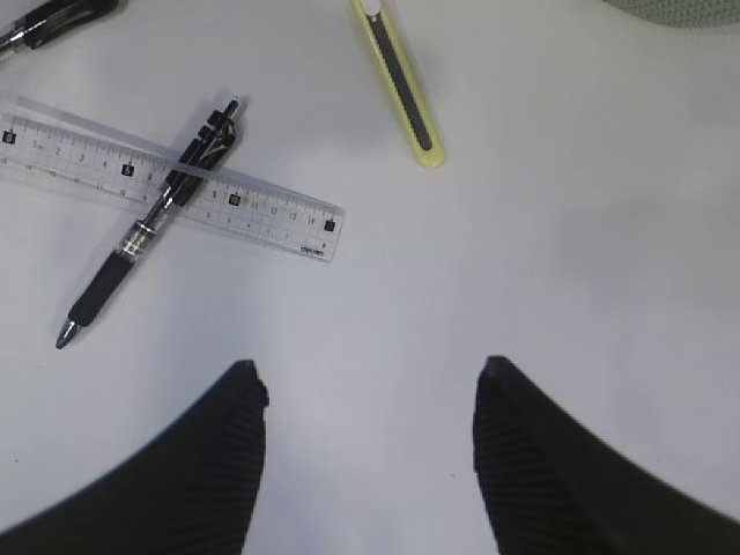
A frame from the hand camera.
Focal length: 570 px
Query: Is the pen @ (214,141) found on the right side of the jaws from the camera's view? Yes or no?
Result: No.
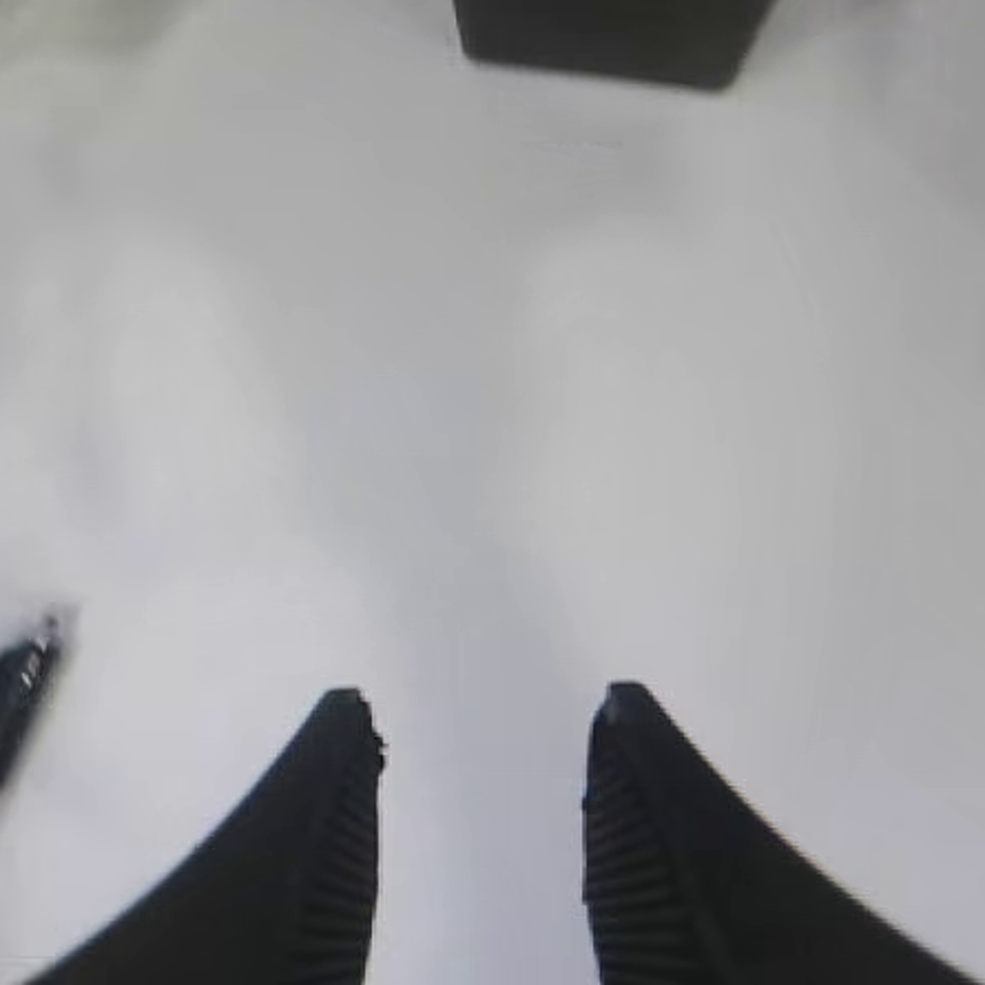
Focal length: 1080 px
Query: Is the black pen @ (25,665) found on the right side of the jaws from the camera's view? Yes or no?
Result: No.
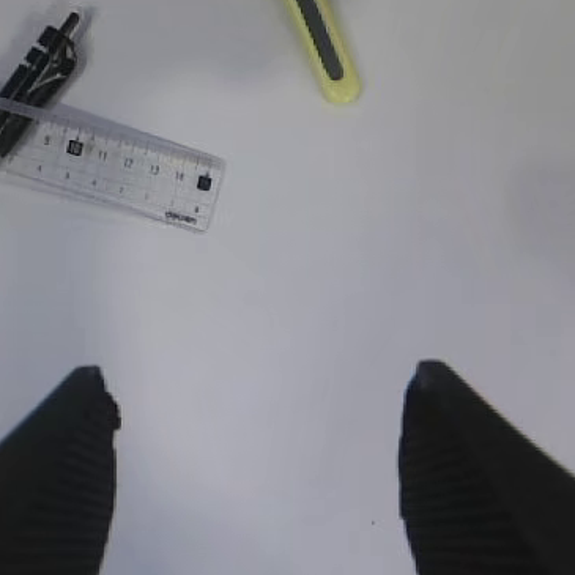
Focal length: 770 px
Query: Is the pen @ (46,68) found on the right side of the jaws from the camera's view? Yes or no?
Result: No.
